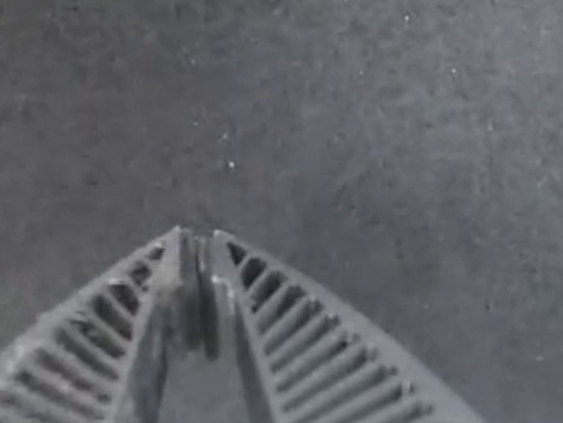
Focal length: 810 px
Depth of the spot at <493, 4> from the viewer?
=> 18 centimeters.
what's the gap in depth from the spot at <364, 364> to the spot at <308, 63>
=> 7 centimeters.
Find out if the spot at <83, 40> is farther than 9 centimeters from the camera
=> Yes.
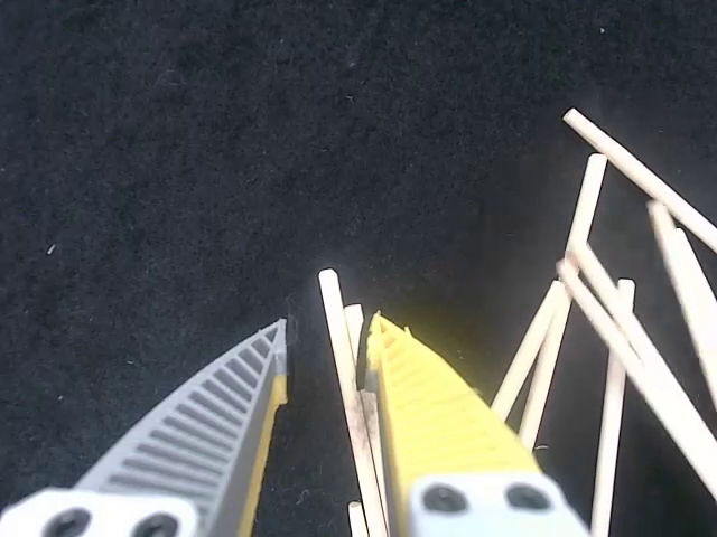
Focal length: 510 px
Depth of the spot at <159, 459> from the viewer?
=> 9 centimeters.
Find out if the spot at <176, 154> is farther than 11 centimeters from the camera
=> Yes.
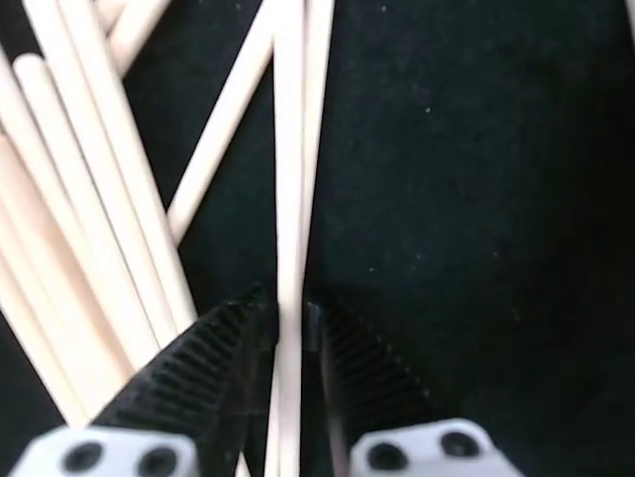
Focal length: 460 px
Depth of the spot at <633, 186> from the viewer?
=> 11 centimeters.
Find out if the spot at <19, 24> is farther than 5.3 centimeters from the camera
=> Yes.
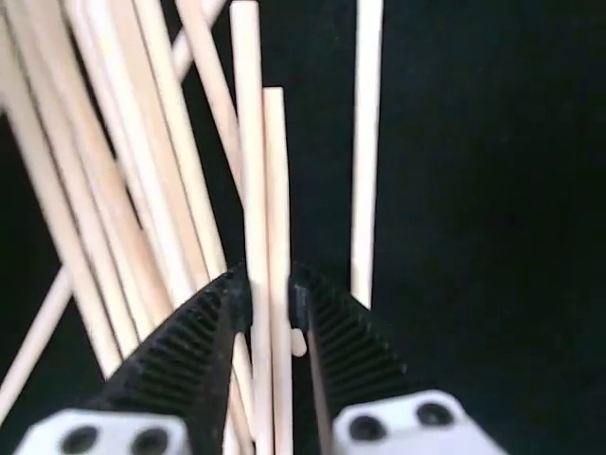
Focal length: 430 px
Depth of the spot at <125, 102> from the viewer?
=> 11 centimeters.
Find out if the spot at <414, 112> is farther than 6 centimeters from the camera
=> Yes.
